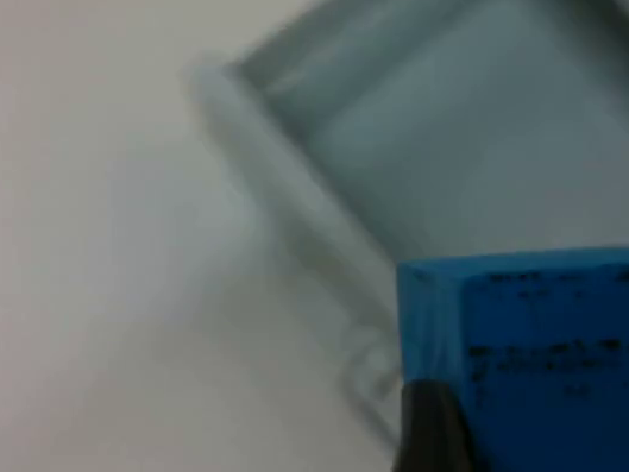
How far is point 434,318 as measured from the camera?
0.389 ft

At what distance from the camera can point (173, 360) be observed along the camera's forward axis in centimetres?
30.7

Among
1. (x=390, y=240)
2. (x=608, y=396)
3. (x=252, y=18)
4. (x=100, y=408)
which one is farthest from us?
(x=252, y=18)

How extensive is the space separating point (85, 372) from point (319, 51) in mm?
176

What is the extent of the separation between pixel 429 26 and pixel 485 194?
83 mm

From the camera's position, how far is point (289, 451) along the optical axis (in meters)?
0.303

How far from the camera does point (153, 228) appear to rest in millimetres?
320

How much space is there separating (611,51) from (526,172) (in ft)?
0.243

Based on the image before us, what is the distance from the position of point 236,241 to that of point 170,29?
0.108m

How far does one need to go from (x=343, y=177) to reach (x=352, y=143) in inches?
0.65

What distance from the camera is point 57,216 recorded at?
1.037 feet

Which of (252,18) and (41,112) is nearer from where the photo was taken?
(41,112)

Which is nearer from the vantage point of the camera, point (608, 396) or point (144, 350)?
point (608, 396)

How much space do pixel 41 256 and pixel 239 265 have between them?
83mm

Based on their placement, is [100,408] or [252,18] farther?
[252,18]

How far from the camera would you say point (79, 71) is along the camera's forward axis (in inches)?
13.16

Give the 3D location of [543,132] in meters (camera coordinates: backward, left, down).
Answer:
(-0.332, -0.106, -0.048)

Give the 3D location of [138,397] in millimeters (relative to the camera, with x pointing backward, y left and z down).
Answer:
(-301, 72, 67)

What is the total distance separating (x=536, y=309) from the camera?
3.91 inches

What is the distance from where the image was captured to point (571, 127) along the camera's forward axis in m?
0.333

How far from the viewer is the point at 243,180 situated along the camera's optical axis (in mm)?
332

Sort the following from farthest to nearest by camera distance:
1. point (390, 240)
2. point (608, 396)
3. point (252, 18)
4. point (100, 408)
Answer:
1. point (252, 18)
2. point (390, 240)
3. point (100, 408)
4. point (608, 396)

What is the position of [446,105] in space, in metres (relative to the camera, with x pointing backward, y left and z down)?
(-0.332, -0.061, -0.060)
